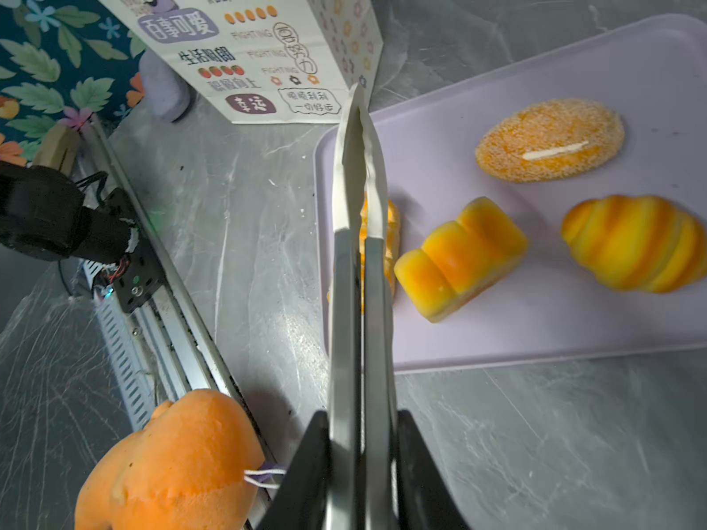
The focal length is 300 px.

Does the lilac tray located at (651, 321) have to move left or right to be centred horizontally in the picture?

Left.

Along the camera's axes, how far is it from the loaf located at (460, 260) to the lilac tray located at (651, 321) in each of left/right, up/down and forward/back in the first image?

15.0 cm right, 4.5 cm down, 1.3 cm forward.

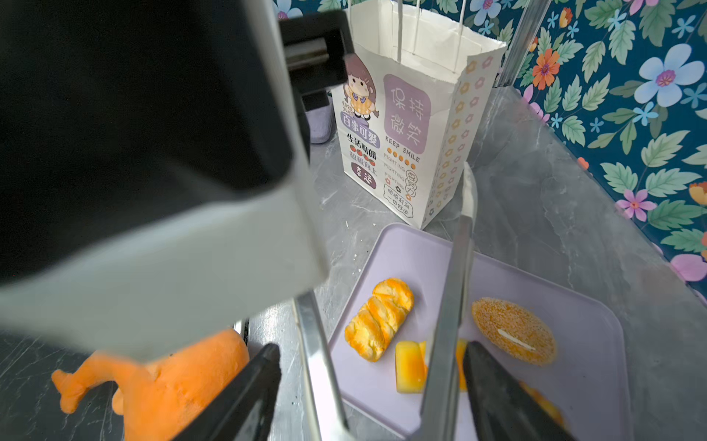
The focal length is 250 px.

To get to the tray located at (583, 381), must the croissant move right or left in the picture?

Right.

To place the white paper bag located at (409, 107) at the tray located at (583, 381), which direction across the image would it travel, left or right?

Right.

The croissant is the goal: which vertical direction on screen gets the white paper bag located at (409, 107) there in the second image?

Down.

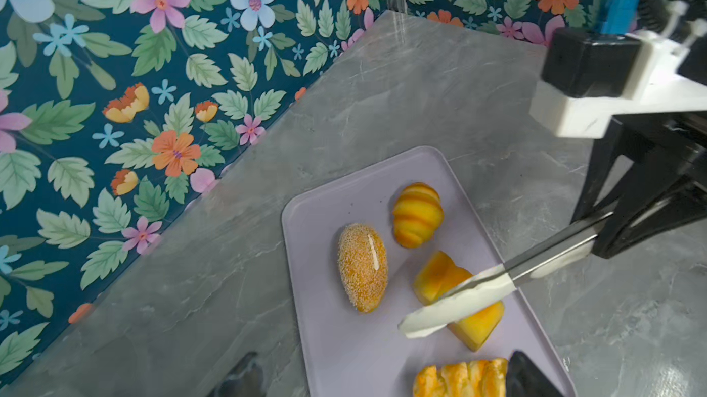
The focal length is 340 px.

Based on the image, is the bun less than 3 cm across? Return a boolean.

False

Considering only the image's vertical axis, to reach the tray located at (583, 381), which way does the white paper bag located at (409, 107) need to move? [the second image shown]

Down.

